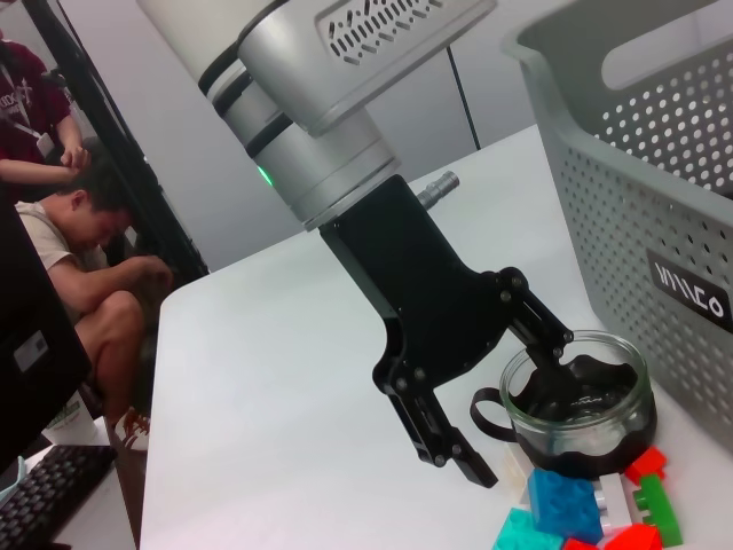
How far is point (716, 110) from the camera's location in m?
0.467

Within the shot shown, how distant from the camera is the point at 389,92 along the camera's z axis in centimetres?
84.6

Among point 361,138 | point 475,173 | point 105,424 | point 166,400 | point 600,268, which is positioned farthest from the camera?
point 105,424

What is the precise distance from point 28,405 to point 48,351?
0.069 m

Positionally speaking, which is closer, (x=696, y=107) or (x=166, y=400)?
(x=696, y=107)

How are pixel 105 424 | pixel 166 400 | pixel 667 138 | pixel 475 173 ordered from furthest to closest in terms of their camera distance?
pixel 105 424 → pixel 475 173 → pixel 166 400 → pixel 667 138

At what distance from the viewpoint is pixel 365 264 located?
0.950ft

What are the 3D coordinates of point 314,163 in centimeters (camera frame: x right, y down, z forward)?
(-2.4, -4.6, 27.8)

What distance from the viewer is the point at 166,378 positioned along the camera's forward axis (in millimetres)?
625

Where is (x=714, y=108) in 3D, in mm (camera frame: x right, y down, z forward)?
(226, -114, 466)

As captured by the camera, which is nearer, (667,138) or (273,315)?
(667,138)

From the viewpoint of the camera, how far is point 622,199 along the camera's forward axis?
32.6cm

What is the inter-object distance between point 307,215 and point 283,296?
0.390 meters

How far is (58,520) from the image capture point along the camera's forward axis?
2.724 ft

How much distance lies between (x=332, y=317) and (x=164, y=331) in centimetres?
20.4

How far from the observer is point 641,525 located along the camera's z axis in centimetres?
32.1

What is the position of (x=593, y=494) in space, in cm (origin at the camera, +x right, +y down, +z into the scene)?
(11.0, 10.7, 34.9)

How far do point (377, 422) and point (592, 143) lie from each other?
0.234 m

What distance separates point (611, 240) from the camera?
0.364 m

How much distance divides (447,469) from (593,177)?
0.185m

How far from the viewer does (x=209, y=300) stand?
0.727 m

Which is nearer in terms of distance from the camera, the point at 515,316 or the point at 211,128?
the point at 515,316

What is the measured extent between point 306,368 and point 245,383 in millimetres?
56
